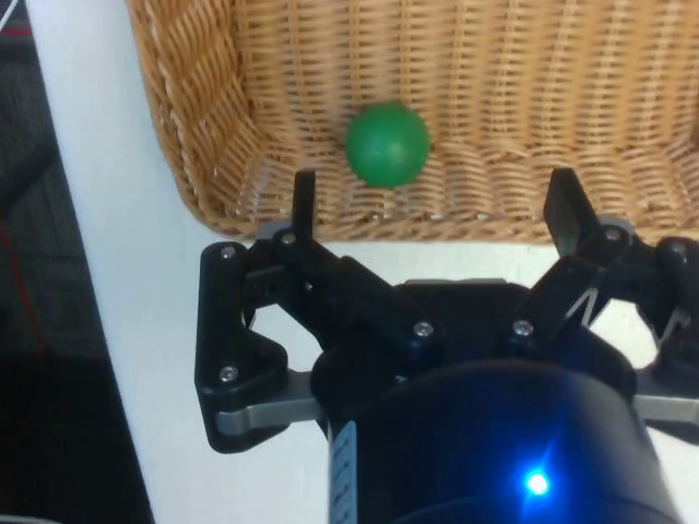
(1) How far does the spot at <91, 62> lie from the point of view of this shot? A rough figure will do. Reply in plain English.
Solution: The z-distance from the camera to the spot at <91, 62> is 359 millimeters.
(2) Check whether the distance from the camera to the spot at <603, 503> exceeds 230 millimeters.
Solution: Nope
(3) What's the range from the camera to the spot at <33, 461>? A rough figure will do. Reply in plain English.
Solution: The distance between the lens and the spot at <33, 461> is 1417 millimeters.
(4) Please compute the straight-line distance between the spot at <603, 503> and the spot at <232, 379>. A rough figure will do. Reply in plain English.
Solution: The distance separating the spot at <603, 503> and the spot at <232, 379> is roughly 79 millimeters.
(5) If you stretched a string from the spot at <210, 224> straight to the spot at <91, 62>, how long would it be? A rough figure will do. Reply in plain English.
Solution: The actual distance between the spot at <210, 224> and the spot at <91, 62> is close to 111 millimeters.
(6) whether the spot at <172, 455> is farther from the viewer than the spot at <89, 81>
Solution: Yep
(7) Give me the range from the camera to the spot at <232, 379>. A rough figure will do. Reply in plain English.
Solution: The spot at <232, 379> sits 146 millimeters from the camera.
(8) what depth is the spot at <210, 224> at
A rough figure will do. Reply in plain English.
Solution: The spot at <210, 224> lies at roughly 344 millimeters from the camera.
